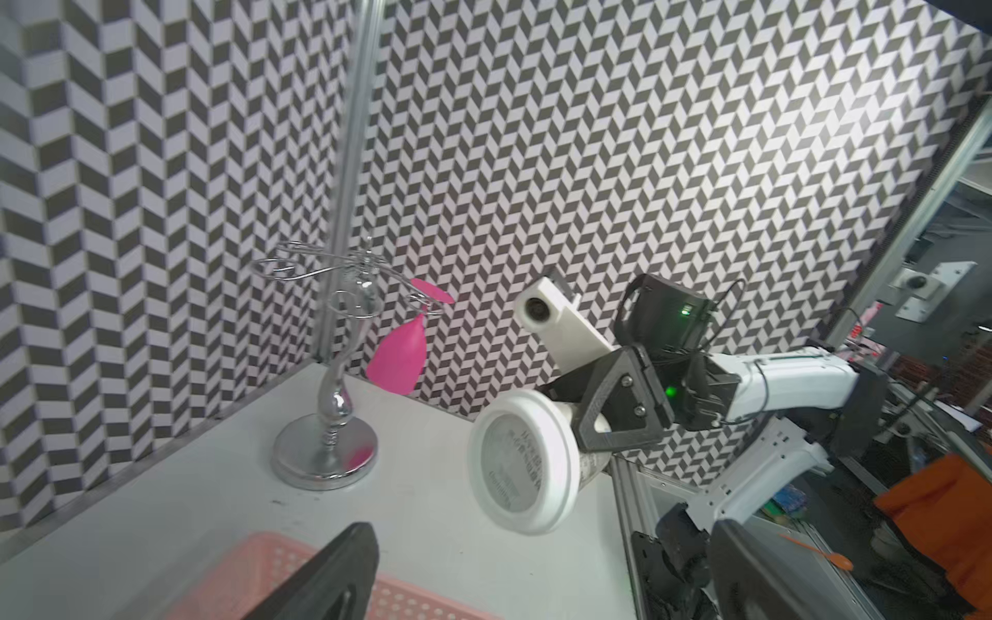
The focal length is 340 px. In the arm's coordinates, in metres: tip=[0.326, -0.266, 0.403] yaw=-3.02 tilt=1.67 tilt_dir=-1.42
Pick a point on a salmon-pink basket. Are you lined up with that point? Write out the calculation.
Salmon-pink basket: pixel (266, 558)
Where the gripper would land if it went straight down: below the image
Offset right in the image ≈ -0.182 m
Offset up in the image ≈ 0.194 m
Image right, in the arm's axes = (cos(yaw), sin(yaw)) = (cos(-3.02), sin(-3.02)) = (-0.993, -0.121)
Image up, in the arm's axes = (-sin(yaw), cos(yaw)) = (0.121, -0.993)
Move = offset right * image right + offset up * image up = -0.182 * (-0.993, -0.121) + 0.194 * (0.121, -0.993) = (0.204, -0.171) m
Goal = tip + move = (0.326, -0.266) + (0.204, -0.171) = (0.530, -0.437) m
Distance to move = sqrt(0.204^2 + (-0.171)^2) = 0.266 m
Lined up (within 0.02 m)? 0.266 >= 0.02, so no
